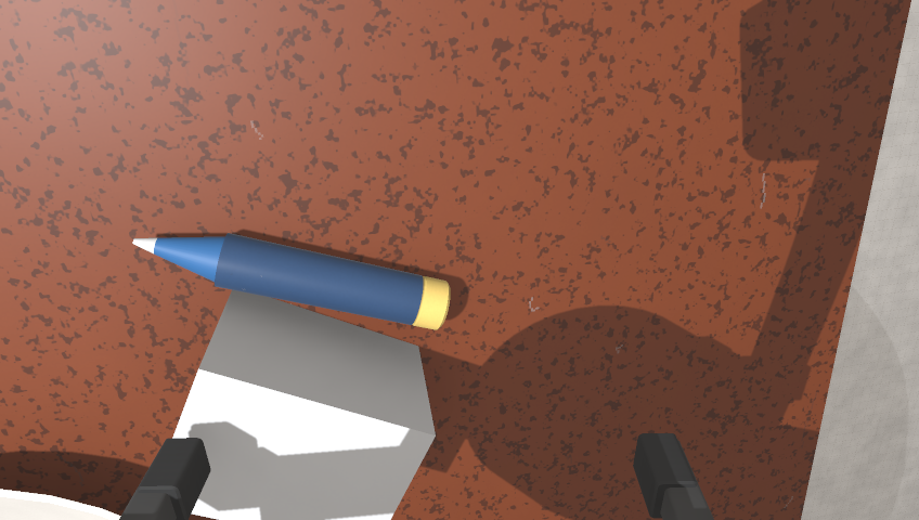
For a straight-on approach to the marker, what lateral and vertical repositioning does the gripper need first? 3.6cm left; 2.4cm up.
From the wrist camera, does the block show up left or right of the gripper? Left.
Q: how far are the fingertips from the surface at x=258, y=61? 11.6cm.
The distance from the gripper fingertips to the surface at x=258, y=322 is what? 6.6cm.
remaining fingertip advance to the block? 1.2cm.
